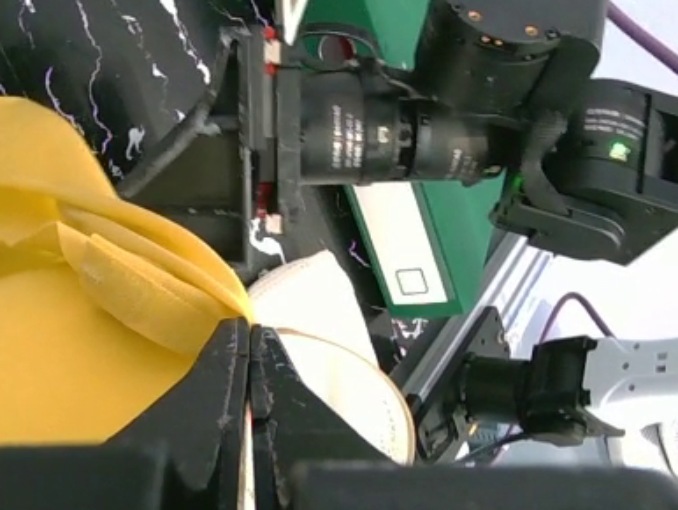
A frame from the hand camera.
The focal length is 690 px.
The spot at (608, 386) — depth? Roughly 22.5 in
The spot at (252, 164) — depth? Roughly 12.0 in
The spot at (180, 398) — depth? Roughly 3.7 in
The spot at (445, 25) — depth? Roughly 10.9 in
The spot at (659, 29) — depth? Roughly 28.7 in
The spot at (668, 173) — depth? Roughly 13.1 in
